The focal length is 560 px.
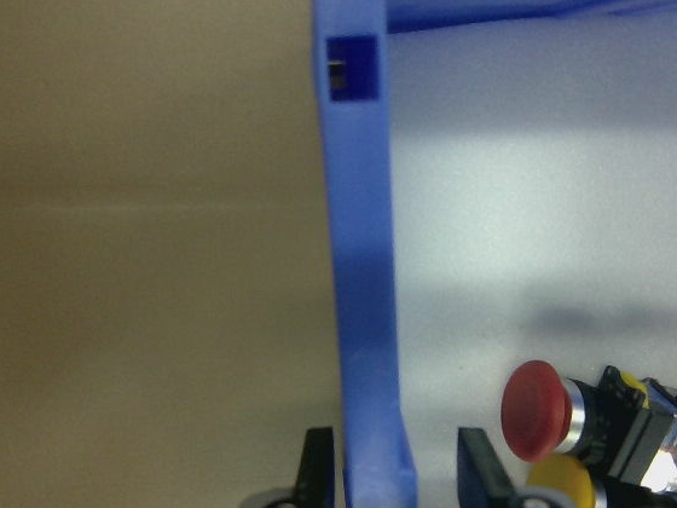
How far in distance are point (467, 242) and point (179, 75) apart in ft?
0.433

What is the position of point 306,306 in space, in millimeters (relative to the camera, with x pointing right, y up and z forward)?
(-14, -23, 246)

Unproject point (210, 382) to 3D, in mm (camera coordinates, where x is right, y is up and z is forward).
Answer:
(-58, -58, 255)

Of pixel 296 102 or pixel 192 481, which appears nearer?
pixel 296 102

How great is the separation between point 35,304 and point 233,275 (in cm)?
8.5

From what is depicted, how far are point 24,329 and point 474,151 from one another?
0.205m

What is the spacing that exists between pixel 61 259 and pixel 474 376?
18.6cm

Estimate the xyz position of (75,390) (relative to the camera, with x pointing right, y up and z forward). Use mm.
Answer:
(-118, -61, 254)

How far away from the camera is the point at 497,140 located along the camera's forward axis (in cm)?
21.9

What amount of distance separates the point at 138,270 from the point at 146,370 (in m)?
0.047

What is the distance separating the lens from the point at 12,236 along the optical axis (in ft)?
0.768

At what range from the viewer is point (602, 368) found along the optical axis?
0.258m

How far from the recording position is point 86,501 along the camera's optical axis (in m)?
0.273

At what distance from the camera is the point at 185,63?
0.217 metres

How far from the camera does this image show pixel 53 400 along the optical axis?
10.05 inches

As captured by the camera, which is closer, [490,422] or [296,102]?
[296,102]

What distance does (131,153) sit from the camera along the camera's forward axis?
0.742 ft

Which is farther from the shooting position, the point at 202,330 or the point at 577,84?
the point at 202,330

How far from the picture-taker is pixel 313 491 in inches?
4.80

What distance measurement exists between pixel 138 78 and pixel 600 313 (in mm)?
220

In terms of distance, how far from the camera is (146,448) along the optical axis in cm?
26.6
